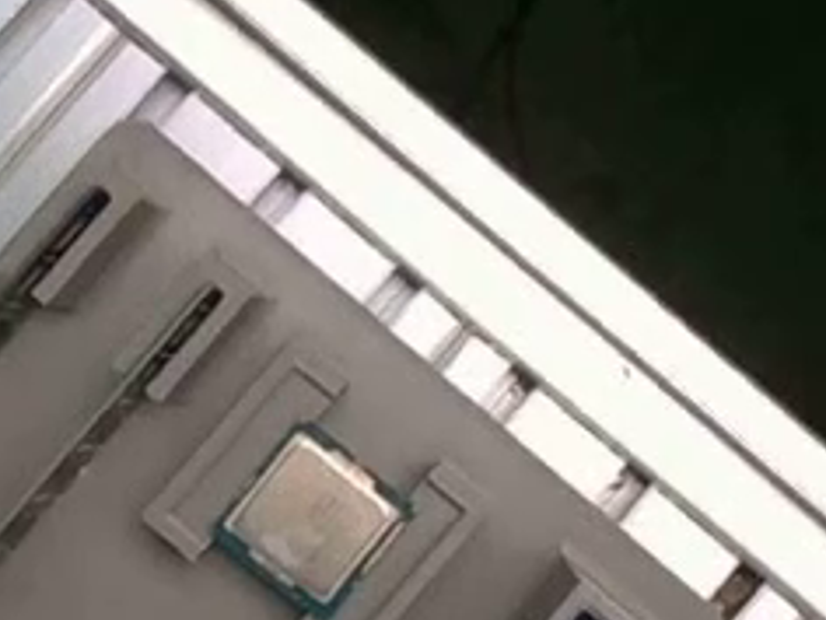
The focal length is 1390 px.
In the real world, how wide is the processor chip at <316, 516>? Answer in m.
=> 0.034
